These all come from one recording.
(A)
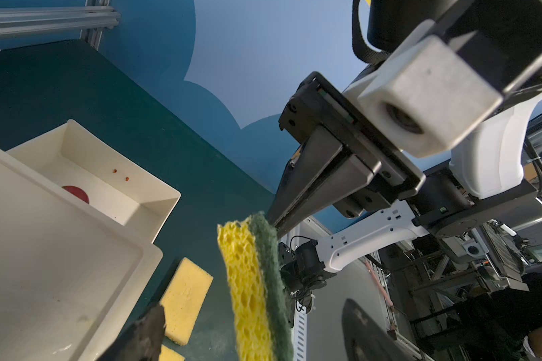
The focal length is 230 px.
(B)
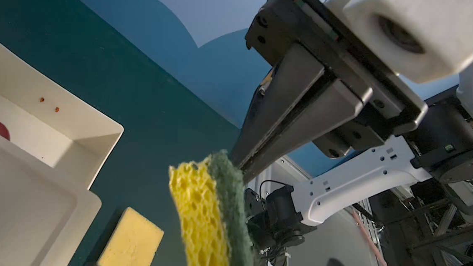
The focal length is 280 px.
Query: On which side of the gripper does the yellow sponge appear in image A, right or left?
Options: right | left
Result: left
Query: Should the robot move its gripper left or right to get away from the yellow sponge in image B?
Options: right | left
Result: right
